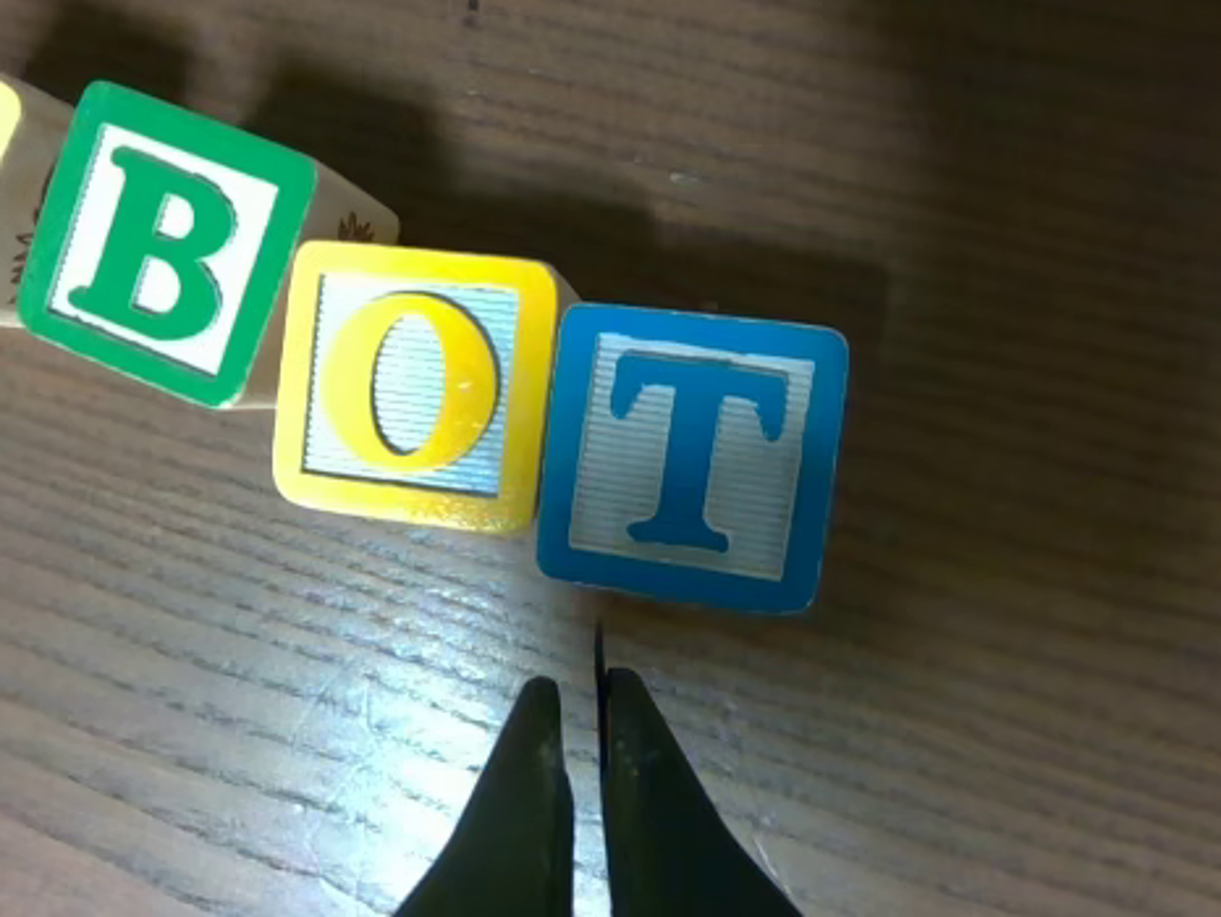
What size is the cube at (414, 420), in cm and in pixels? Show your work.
Real size ≈ 2.9 cm
Edges: (401, 521), (437, 253)
Size in the image = √((437 − 401)² + (521 − 253)²) = 270 px
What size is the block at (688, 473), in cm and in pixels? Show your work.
Real size ≈ 3.0 cm
Edges: (673, 599), (709, 316)
Size in the image = √((709 − 673)² + (599 − 316)²) = 285 px
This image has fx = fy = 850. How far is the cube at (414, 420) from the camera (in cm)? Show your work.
Distance from the camera = focal length × real size / size in the image = 850 × 2.9 / 270 = 9.1 cm
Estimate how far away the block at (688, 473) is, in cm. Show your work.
Distance from the camera = focal length × real size / size in the image = 850 × 3.0 / 285 = 8.9 cm
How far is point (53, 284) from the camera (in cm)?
9.7
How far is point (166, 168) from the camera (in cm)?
9.5
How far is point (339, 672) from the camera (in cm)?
12.7
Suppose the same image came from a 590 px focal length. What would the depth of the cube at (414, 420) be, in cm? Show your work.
Distance from the camera = focal length × real size / size in the image = 590 × 2.9 / 270 = 6.3 cm
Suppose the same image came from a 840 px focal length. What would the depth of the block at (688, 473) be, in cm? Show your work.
Distance from the camera = focal length × real size / size in the image = 840 × 3.0 / 285 = 8.8 cm
